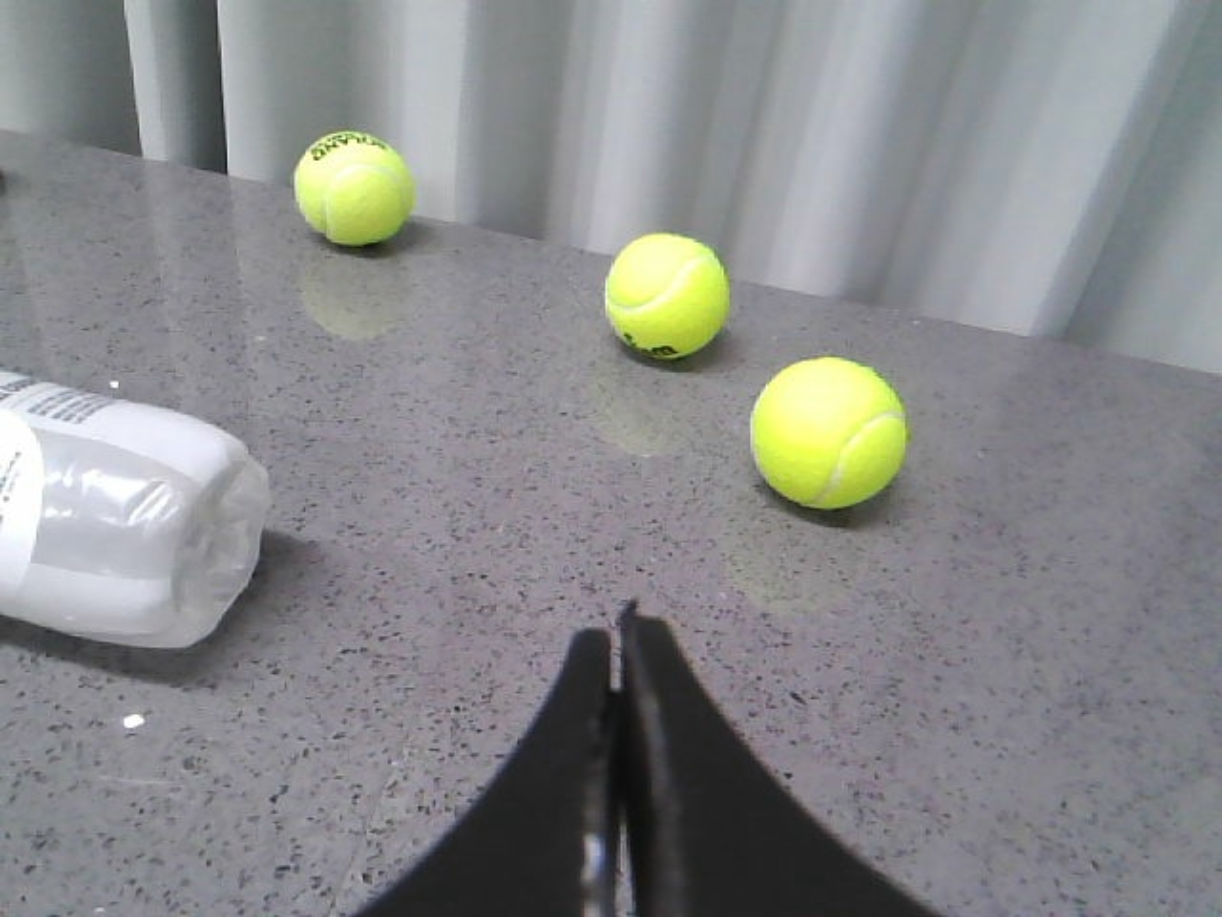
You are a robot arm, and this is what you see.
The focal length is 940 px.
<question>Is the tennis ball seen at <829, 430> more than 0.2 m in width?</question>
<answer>no</answer>
